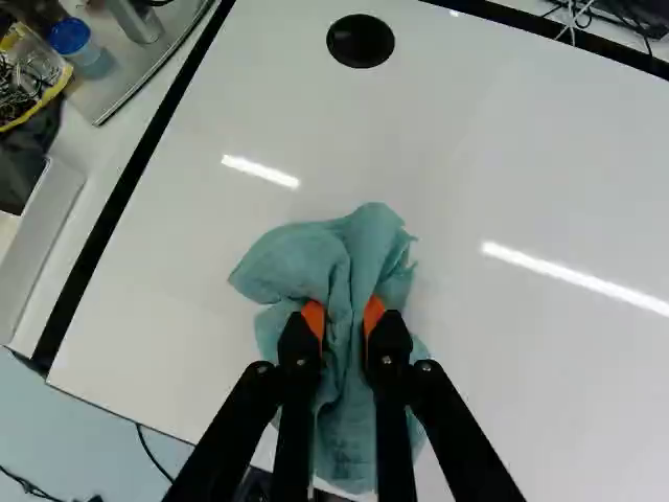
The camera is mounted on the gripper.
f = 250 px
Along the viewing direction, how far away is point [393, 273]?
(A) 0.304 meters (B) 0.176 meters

B

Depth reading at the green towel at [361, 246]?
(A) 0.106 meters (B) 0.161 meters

B

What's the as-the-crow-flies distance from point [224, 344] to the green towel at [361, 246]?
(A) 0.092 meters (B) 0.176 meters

B

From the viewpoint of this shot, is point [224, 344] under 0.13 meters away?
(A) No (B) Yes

A

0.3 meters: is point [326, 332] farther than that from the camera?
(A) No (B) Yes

A

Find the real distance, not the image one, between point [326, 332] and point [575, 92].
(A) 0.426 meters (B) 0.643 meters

A

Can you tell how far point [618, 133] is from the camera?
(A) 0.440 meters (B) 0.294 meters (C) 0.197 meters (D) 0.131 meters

B

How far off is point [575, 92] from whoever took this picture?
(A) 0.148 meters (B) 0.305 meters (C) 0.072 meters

B

